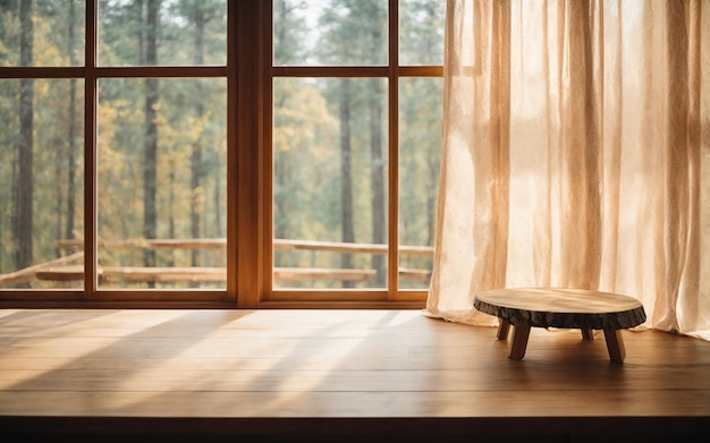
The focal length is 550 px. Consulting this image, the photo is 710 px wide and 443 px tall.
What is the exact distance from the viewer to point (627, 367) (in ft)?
6.09

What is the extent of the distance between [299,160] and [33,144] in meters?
2.23

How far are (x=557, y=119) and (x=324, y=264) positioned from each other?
10.5ft

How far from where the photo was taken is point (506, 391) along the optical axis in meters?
1.60

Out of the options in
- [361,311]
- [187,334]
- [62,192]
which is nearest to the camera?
[187,334]

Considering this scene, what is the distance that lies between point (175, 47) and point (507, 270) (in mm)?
3063

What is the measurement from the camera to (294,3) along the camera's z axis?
3.31 m

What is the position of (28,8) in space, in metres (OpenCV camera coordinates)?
(-2.61, -1.71, 4.37)

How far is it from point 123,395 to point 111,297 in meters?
1.50

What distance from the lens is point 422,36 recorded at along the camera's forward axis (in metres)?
4.10

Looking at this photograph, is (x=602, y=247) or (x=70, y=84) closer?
(x=602, y=247)

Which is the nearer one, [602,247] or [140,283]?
[602,247]

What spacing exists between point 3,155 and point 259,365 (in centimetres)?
340

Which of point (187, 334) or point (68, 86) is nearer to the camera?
point (187, 334)

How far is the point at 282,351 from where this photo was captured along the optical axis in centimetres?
204

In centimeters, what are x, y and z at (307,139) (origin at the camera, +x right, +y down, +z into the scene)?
(-45, -78, 522)

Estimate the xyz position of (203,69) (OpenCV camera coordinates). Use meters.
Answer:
(-0.79, -0.80, 2.87)

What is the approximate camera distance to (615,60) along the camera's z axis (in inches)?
95.3

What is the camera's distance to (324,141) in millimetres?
5258

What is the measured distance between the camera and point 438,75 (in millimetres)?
2812

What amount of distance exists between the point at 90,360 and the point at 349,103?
12.4 feet

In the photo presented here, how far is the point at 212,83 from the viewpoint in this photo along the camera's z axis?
5164mm

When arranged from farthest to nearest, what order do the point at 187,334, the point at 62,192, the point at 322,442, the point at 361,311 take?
the point at 62,192 > the point at 361,311 > the point at 187,334 > the point at 322,442
